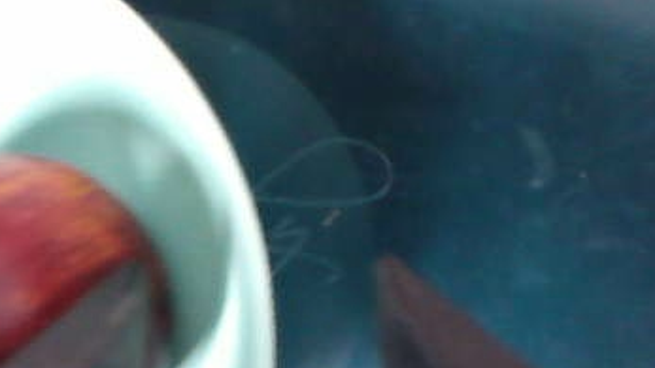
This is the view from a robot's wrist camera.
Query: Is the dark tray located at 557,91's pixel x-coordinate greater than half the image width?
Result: yes
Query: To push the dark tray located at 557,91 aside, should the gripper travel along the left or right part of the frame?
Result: right
